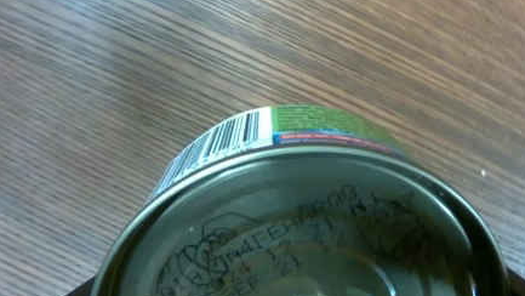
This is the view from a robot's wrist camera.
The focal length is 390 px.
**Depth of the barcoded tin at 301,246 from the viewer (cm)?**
7.2 cm.

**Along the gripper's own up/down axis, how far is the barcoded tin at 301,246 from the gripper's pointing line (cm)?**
Up by 2.2 cm.

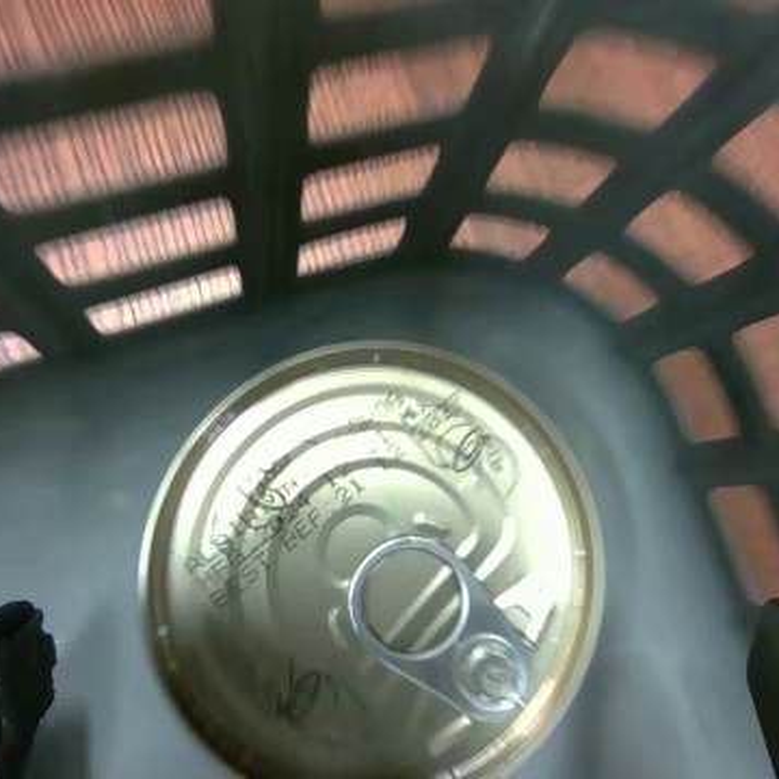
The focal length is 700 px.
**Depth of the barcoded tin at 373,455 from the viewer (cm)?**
12.1 cm.

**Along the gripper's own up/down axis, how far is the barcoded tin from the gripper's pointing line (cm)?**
Up by 0.9 cm.

